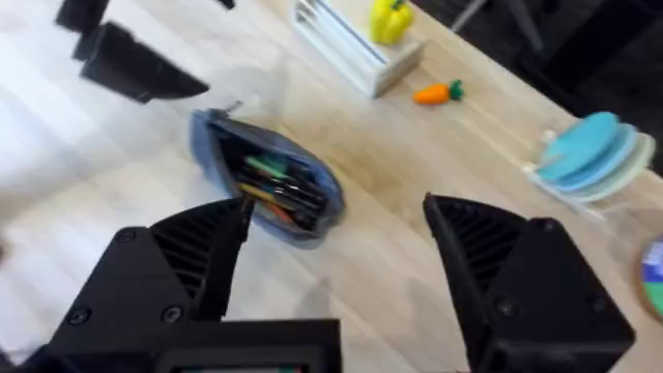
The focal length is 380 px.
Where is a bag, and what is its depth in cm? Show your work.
Pixel: (322, 187)
Endpoints: (192, 116), (332, 225)
Size in pixels = sqrt((332 - 192)**2 + (225 - 116)**2) = 177 px
Actual size ~ 23.1 cm
Distance from the camera = focal length * actual size / size in pixels = 380 * 23.1 / 177 = 49.6 cm
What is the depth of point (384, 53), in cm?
54.5
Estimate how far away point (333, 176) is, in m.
0.454
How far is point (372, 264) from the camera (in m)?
0.503
